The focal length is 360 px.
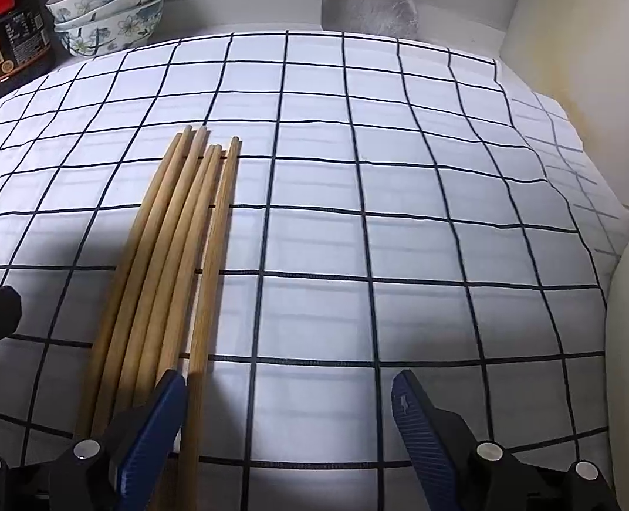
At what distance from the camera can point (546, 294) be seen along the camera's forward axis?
157 mm

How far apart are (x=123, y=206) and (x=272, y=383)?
12.1 cm

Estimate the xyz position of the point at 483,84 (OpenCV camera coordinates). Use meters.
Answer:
(0.148, -0.152, 0.266)

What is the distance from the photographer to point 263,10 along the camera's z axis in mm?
343

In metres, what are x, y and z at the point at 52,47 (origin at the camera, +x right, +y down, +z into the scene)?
(-0.307, -0.268, 0.298)

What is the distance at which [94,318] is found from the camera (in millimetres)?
132

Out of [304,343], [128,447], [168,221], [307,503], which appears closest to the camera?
[128,447]

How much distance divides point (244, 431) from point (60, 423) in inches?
2.98

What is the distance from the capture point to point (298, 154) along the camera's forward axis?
0.20 m

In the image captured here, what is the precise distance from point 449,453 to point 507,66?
465 mm

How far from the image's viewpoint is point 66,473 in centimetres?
5.3

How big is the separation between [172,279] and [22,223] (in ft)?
0.38

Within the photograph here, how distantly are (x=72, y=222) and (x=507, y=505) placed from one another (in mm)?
215

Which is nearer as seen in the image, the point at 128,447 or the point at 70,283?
the point at 128,447

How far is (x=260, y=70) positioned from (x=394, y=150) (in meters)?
0.13

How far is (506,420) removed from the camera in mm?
120

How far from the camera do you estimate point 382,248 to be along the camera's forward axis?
16.6cm

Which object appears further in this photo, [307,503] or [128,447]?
[307,503]

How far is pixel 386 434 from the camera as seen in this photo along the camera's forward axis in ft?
0.38

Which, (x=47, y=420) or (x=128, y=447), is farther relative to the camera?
(x=47, y=420)

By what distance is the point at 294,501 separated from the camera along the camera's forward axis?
100 millimetres

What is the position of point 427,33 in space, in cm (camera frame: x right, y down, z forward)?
(14.1, -27.5, 36.7)

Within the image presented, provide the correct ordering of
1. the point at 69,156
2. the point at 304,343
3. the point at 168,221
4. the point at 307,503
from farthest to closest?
the point at 69,156 > the point at 168,221 > the point at 304,343 > the point at 307,503
